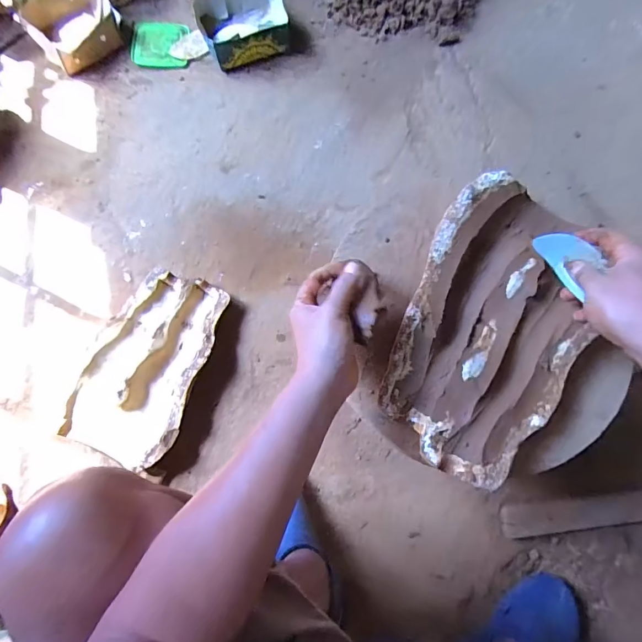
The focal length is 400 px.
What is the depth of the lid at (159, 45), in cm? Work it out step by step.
Endpoints: (133, 31), (190, 31)
Real size ~ 14.0 cm
Size in pixels = 190 - 133 = 57 px
Depth = focal length * real size / size in pixels = 400 * 14.0 / 57 = 98.2 cm
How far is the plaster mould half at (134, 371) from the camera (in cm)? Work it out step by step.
Endpoints: (200, 279), (113, 459)
Real size ~ 37.7 cm
Size in pixels = sqrt((200 - 113)**2 + (459 - 279)**2) = 200 px
Depth = focal length * real size / size in pixels = 400 * 37.7 / 200 = 75.4 cm
